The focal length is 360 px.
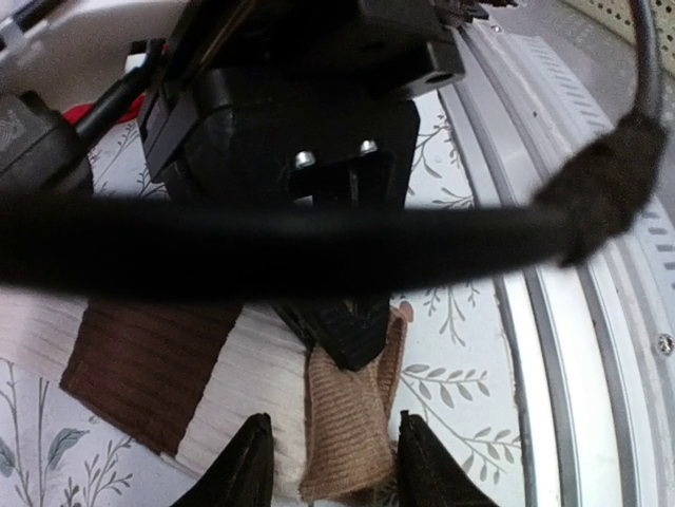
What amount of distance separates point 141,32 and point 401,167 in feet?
0.250

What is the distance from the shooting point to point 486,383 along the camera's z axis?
0.368ft

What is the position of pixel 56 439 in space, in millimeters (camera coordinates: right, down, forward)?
(-111, 76, 100)

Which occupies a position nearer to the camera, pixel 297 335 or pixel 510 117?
pixel 297 335

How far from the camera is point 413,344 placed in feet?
0.399

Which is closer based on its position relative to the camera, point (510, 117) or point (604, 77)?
point (510, 117)

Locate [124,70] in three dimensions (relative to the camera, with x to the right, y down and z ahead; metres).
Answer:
(-0.052, -0.045, 0.072)

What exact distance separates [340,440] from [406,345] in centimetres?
4.6

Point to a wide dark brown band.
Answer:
(148,359)

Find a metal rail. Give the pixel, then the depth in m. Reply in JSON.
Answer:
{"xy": [559, 317], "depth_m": 0.123}

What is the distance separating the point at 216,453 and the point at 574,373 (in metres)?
0.131

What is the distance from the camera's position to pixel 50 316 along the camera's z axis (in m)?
0.129

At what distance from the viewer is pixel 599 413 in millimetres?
100

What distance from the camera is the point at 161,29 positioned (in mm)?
64

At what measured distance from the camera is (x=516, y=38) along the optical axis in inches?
10.03

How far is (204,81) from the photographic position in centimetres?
6.3

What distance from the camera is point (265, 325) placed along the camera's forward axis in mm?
120

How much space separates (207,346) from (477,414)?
9.6 cm
